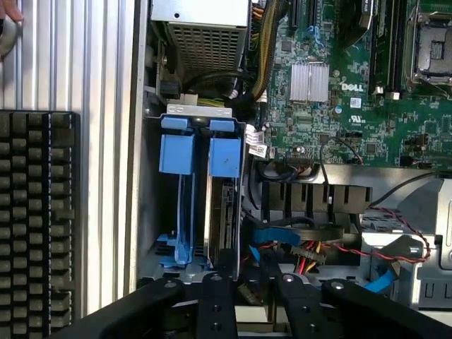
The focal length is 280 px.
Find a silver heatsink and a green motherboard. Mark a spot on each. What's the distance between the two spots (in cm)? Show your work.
Silver heatsink: at (309, 77), depth: about 32.1 cm
Green motherboard: at (405, 132), depth: about 33.6 cm
Gap across the image: about 13.7 cm
Depth gap = 33.6 - 32.1 = 1.5 cm
Distance = sqrt(gap across the image^2 + depth gap^2) = sqrt(13.7^2 + 1.5^2) = 13.8 cm
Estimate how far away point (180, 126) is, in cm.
18.7
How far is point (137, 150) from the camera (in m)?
0.176
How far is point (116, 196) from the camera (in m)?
0.351
